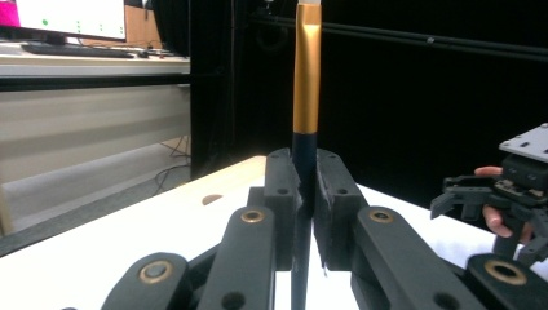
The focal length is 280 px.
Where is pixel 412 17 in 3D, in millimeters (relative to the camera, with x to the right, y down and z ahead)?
(525, -522, 1056)

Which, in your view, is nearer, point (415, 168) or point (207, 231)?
point (207, 231)

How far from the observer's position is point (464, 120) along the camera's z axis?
103.3cm

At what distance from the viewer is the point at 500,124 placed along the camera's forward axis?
0.976 meters

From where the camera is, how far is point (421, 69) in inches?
42.17

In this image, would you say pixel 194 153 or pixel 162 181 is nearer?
pixel 194 153

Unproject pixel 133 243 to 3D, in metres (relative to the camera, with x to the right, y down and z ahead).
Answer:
(-0.187, 0.118, 0.370)

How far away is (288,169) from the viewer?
0.302 ft

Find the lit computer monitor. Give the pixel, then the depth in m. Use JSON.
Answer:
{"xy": [70, 20], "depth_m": 1.350}

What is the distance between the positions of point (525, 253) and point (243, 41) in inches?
55.39

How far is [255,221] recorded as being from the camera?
0.067 m

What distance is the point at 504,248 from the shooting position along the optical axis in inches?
13.94

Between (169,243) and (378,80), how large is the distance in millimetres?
1081

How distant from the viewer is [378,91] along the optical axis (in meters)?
1.188

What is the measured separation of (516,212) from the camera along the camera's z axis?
12.53 inches

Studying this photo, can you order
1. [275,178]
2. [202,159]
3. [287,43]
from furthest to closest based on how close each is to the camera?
1. [202,159]
2. [287,43]
3. [275,178]

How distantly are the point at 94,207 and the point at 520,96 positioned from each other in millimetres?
1902

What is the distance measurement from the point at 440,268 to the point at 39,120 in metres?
1.516
